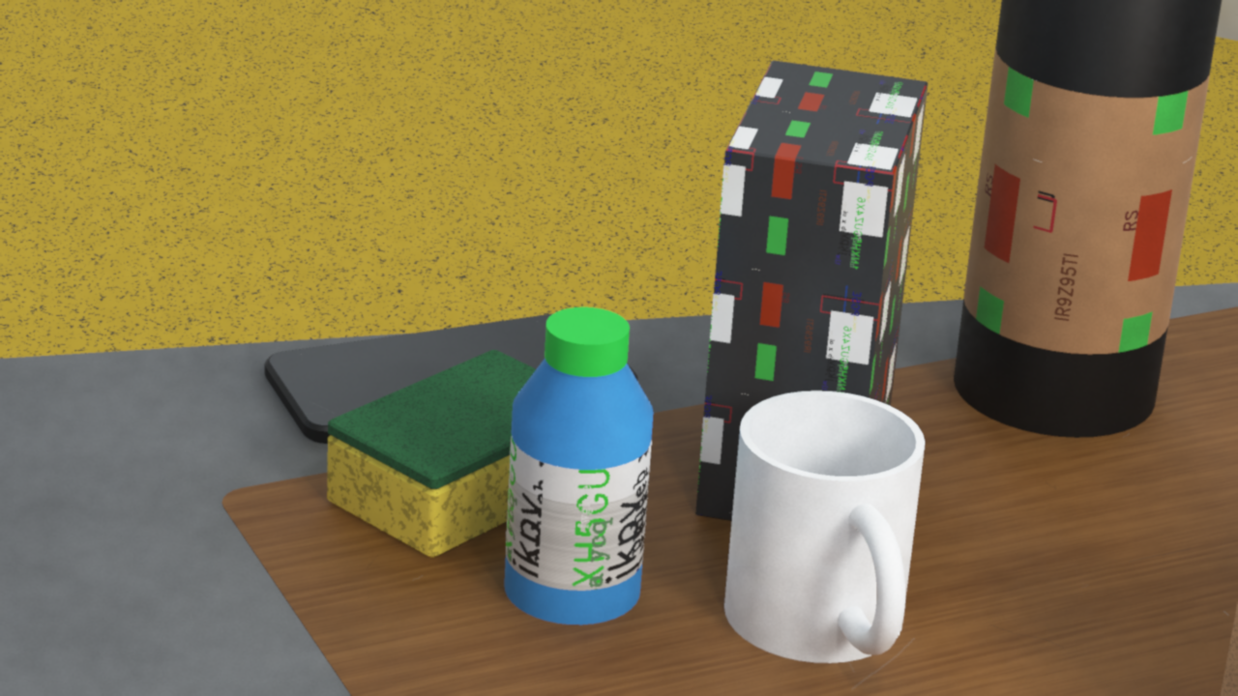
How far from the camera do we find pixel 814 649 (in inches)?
40.20

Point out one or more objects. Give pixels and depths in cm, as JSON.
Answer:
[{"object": "bottle", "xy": [578, 475], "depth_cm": 100.8}, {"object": "box", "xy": [809, 250], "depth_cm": 105.0}]

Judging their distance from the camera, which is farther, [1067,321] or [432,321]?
[432,321]

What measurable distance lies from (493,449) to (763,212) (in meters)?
0.139

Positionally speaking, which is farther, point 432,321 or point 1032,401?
point 432,321

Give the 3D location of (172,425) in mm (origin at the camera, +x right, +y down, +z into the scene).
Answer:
(-183, 32, 1153)

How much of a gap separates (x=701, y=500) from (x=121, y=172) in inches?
105.23

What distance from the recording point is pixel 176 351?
1212 mm

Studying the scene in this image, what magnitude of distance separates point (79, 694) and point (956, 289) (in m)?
2.607

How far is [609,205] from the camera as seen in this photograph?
12.049 ft

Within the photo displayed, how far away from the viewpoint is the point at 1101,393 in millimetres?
1180

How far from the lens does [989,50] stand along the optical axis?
13.979ft

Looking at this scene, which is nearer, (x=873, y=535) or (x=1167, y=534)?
(x=873, y=535)

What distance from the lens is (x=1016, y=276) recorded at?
1.166 meters

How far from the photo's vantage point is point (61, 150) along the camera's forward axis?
3.728 metres

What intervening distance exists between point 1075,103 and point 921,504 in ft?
0.564

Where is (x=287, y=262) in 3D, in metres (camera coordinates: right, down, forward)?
(-0.409, -0.106, 3.465)

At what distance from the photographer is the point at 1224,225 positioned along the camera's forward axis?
3.729 m
